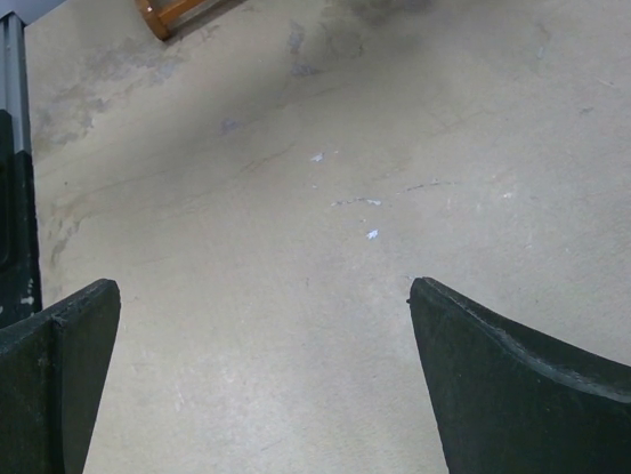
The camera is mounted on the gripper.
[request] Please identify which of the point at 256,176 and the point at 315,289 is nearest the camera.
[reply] That's the point at 315,289.
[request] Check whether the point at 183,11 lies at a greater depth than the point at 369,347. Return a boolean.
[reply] True
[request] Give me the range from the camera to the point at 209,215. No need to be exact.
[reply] Close to 34cm.
